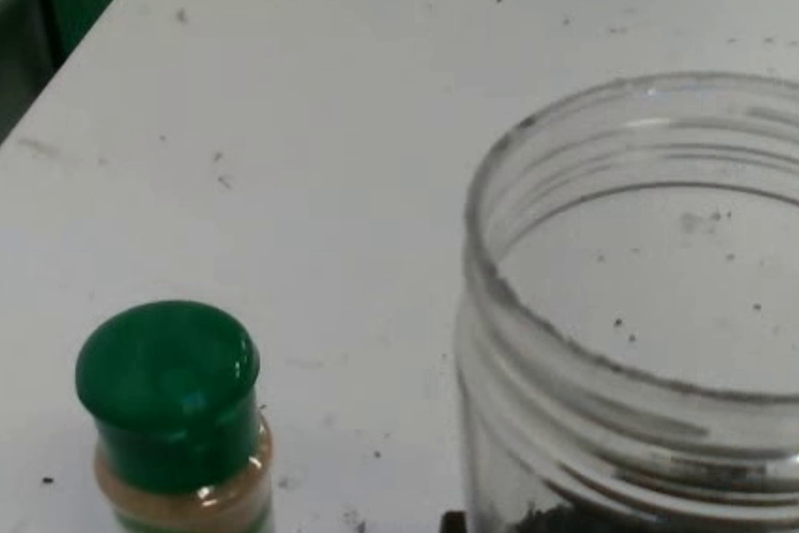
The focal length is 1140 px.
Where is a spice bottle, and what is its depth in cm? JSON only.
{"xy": [168, 370], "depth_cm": 22.9}
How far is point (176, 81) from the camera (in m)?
0.519
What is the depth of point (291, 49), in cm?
54.3
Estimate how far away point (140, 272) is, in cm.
41.6
